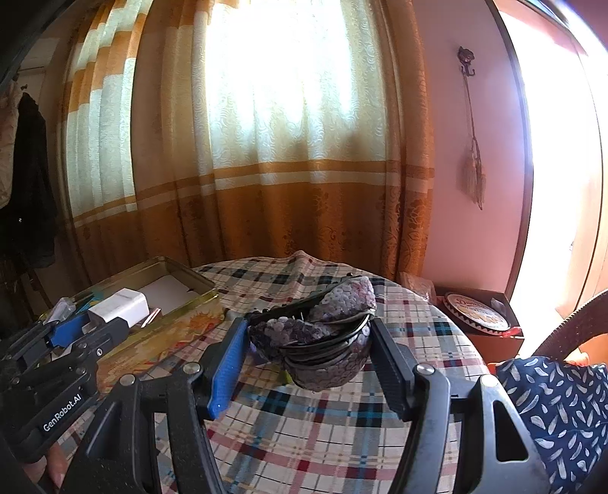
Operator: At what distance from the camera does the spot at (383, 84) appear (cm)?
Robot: Roughly 43.9 centimeters.
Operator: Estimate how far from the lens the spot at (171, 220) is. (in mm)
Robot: Roughly 712 millimeters.
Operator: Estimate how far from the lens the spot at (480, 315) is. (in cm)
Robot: Roughly 55.3 centimeters.
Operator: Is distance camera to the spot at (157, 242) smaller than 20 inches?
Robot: Nope.
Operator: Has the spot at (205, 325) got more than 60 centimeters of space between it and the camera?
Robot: Nope.
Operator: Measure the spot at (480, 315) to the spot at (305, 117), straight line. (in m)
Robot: Roughly 0.769 meters.
